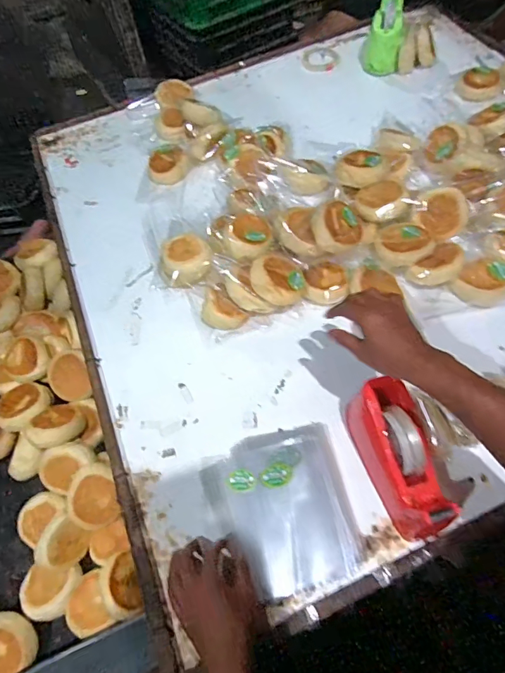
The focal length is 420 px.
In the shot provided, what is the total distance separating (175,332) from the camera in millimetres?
754

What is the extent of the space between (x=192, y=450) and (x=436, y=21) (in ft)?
4.709

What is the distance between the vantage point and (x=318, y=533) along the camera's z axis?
22.66 inches

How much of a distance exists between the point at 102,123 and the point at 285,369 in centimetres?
90.6

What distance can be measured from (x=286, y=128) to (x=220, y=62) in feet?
3.017

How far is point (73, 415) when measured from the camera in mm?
780

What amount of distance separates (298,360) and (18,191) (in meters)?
1.419

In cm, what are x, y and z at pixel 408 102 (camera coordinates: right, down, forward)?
(35.6, -53.5, 95.6)

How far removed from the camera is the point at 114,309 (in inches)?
31.09

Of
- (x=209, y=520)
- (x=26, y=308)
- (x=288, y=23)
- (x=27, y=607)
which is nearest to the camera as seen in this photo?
(x=209, y=520)

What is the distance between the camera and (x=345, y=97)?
1083 mm

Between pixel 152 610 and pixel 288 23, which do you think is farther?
pixel 288 23

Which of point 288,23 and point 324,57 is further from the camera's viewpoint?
point 288,23

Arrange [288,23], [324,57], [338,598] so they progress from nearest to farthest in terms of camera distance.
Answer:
[338,598] < [324,57] < [288,23]

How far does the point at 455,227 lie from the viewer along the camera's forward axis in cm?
76.6

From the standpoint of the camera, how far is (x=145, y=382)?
2.330 feet

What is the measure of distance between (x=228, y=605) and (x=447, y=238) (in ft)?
2.200

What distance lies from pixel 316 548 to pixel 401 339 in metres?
0.305

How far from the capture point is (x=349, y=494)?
59.7 cm

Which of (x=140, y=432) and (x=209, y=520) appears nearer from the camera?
(x=209, y=520)

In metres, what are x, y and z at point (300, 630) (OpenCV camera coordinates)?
(0.060, 0.366, 0.520)

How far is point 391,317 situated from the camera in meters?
0.521

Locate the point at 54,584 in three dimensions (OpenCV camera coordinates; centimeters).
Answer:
(-32.1, 40.1, 67.8)
